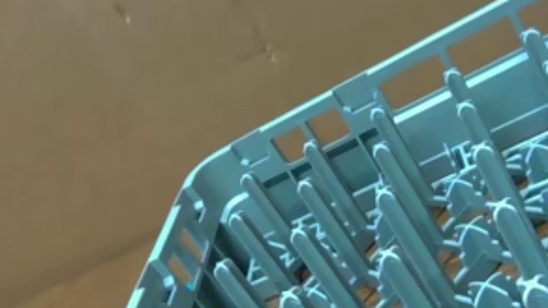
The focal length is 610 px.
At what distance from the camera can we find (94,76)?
0.638 meters

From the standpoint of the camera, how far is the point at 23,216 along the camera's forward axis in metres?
0.745

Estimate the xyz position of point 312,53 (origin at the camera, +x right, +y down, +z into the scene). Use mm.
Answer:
(37, -96, 595)

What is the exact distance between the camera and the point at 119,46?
24.39 inches

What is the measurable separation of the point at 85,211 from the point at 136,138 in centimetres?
13.0

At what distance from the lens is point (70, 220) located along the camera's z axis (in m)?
0.737

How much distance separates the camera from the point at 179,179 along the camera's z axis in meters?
0.685

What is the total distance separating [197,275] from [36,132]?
0.348 meters

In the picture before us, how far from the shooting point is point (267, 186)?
493mm

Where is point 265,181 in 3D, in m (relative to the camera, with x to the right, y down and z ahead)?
(-0.007, 0.022, 0.491)

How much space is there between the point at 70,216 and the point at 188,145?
19.1cm

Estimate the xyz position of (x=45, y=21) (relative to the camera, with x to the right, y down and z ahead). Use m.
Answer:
(-0.230, -0.132, 0.617)

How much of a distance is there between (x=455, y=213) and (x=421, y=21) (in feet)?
0.744

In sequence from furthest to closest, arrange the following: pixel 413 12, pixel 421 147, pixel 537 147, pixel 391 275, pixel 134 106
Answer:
pixel 134 106
pixel 413 12
pixel 421 147
pixel 537 147
pixel 391 275

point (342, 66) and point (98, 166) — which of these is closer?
point (342, 66)

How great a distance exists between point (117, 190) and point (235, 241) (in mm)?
268

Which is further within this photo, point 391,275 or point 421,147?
point 421,147

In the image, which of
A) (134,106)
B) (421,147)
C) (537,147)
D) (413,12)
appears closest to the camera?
(537,147)

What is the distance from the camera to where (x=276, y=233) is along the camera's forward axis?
0.482 metres

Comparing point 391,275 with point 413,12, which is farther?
point 413,12

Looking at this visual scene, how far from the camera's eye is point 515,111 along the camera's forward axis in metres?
0.419

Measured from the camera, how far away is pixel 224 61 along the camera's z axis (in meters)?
0.612

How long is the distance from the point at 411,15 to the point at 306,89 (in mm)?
122
